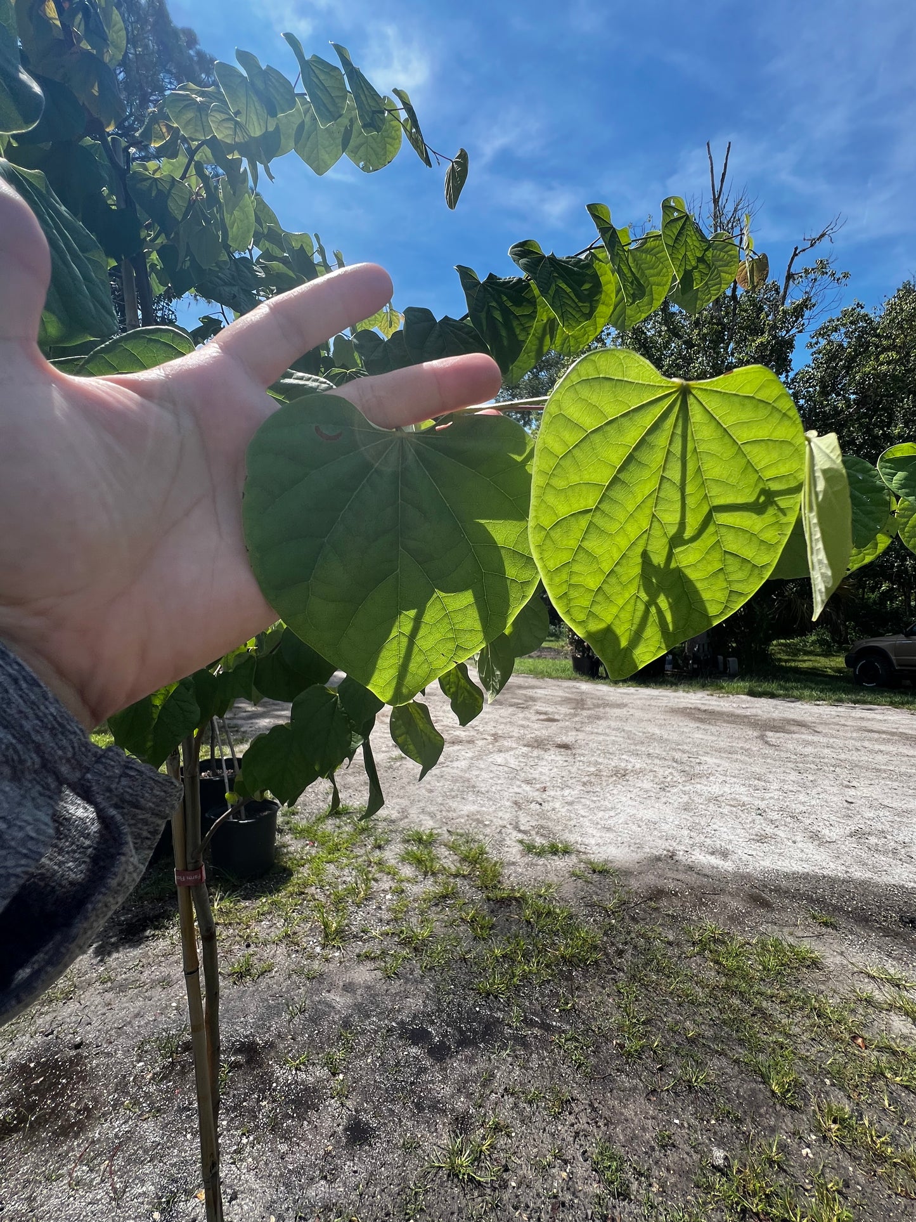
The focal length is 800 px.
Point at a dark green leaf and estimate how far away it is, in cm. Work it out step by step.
Pixel: (634, 269)
Edges: (603, 204), (649, 314)
Size in pixels = sqrt((649 - 603)^2 + (314 - 204)^2) = 119 px
Actual size ≈ 8.4 cm
Depth = focal length * actual size / size in pixels = 800 * 8.4 / 119 = 56.5 cm
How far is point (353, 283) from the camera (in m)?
0.43
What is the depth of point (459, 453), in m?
0.39
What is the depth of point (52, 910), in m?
0.39
